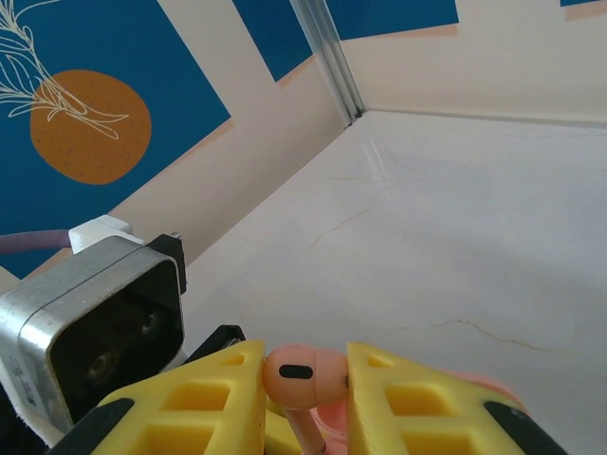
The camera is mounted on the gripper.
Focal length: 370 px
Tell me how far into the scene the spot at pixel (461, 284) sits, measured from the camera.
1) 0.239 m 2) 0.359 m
2)
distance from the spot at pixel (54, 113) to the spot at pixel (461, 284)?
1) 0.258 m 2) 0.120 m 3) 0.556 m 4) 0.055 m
3)
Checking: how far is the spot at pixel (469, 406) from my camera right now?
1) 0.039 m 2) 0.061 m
2)
